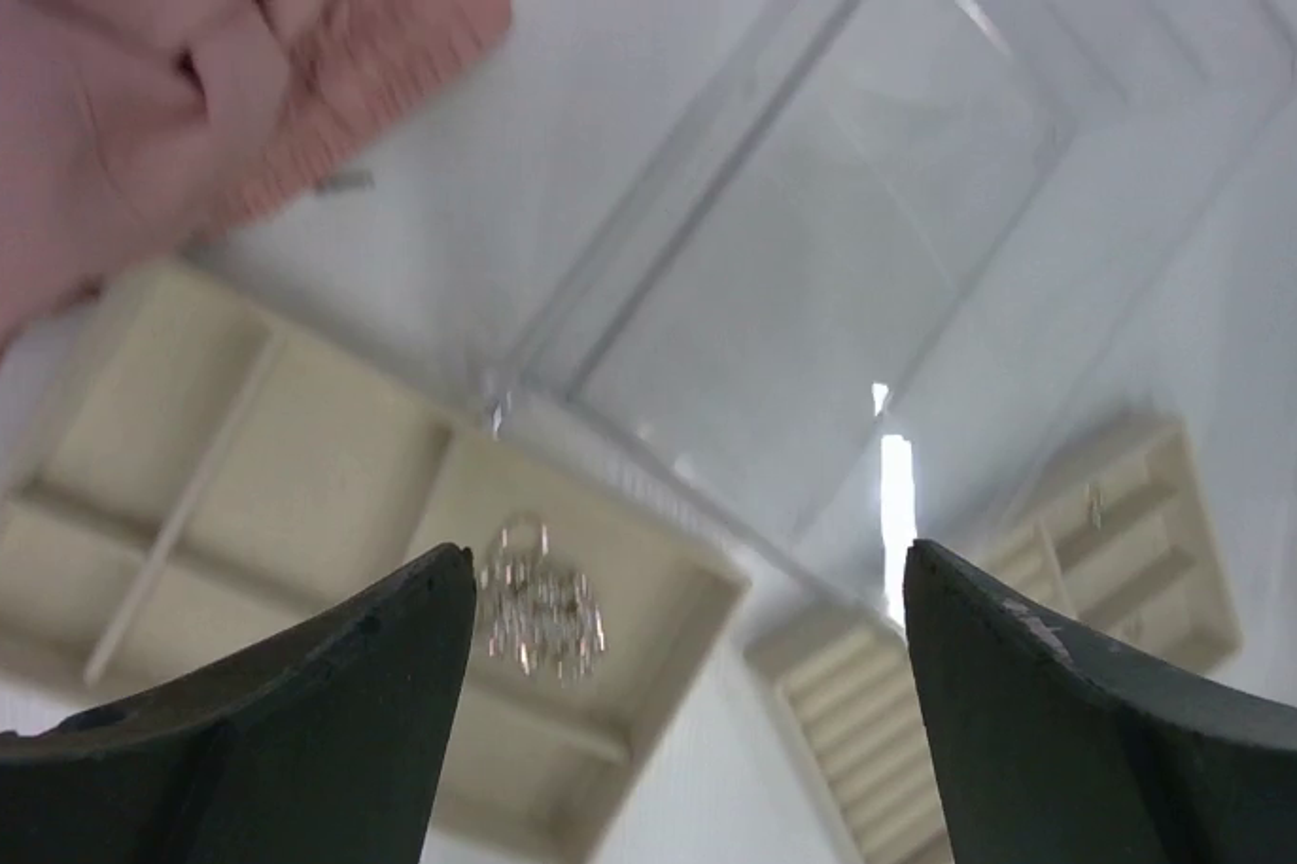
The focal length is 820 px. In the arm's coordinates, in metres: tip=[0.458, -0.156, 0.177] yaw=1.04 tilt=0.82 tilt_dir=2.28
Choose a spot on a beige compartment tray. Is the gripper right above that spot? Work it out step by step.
Beige compartment tray: at (239, 473)
Going straight down, the gripper lands at: (549, 461)
Offset right in the image ~ -0.101 m
Offset up in the image ~ 0.000 m
Image right, in the arm's axes = (cos(yaw), sin(yaw)) = (cos(1.04), sin(1.04)) = (0.506, 0.862)
Image up, in the arm's axes = (-sin(yaw), cos(yaw)) = (-0.862, 0.506)
Move = offset right * image right + offset up * image up = -0.101 * (0.506, 0.862) + 0.000 * (-0.862, 0.506) = (-0.051, -0.087) m
New position = tip + move = (0.458, -0.156) + (-0.051, -0.087) = (0.407, -0.243) m
Length of the move = sqrt((-0.051)**2 + (-0.087)**2) = 0.101 m
Lined up (within 0.02 m)? 0.101 >= 0.02, so no
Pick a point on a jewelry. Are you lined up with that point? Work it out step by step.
Jewelry: at (539, 622)
Going straight down, the gripper lands at: (549, 461)
Offset right in the image ~ -0.004 m
Offset up in the image ~ -0.062 m
Image right, in the arm's axes = (cos(yaw), sin(yaw)) = (cos(1.04), sin(1.04)) = (0.506, 0.862)
Image up, in the arm's axes = (-sin(yaw), cos(yaw)) = (-0.862, 0.506)
Move = offset right * image right + offset up * image up = -0.004 * (0.506, 0.862) + (-0.062) * (-0.862, 0.506) = (0.051, -0.035) m
New position = tip + move = (0.458, -0.156) + (0.051, -0.035) = (0.509, -0.191) m
Length of the move = sqrt(0.051**2 + (-0.035)**2) = 0.062 m
Lined up (within 0.02 m)? 0.062 >= 0.02, so no
